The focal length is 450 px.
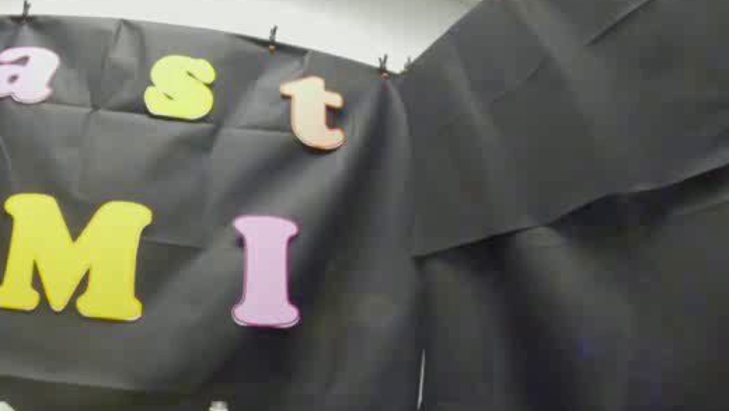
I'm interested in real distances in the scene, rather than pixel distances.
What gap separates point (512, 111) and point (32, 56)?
1.22m

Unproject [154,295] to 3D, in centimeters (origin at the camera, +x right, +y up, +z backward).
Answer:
(-45.3, -22.0, -88.8)

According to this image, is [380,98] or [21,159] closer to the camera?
[21,159]

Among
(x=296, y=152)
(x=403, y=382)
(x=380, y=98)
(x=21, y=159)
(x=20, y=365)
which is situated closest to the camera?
(x=20, y=365)

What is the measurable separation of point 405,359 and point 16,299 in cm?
94.6

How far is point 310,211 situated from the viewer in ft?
3.77

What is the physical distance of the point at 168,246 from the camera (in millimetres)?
951

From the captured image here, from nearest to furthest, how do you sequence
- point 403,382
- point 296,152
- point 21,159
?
point 21,159, point 403,382, point 296,152

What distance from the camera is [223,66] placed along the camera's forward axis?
1236 millimetres

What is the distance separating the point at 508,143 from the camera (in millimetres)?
1009

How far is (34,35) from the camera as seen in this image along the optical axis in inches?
37.72

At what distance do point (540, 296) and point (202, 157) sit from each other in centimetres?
86.4

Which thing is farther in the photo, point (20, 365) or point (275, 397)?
point (275, 397)

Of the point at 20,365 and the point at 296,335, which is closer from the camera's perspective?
the point at 20,365

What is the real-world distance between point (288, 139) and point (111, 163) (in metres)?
0.48

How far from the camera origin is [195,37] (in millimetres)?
1229

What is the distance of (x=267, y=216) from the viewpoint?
109.6cm

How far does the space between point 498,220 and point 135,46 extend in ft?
3.54

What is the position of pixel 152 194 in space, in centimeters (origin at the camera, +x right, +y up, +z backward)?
(-49.0, 4.2, -97.9)

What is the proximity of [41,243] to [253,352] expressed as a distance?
563 mm

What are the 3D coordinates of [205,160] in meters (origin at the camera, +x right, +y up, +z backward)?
(-0.391, 0.138, -1.091)

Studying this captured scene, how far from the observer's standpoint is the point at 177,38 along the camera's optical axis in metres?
1.19

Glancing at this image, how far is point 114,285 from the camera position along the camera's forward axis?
848mm
